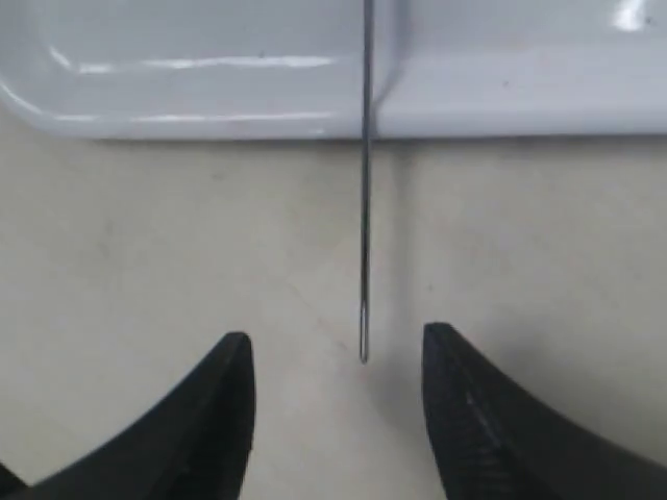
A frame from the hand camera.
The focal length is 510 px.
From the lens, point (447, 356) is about 98 millimetres away.
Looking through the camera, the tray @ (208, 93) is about 141 millimetres away.
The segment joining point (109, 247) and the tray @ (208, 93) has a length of 68 millimetres.
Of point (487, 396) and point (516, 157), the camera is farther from point (516, 157).
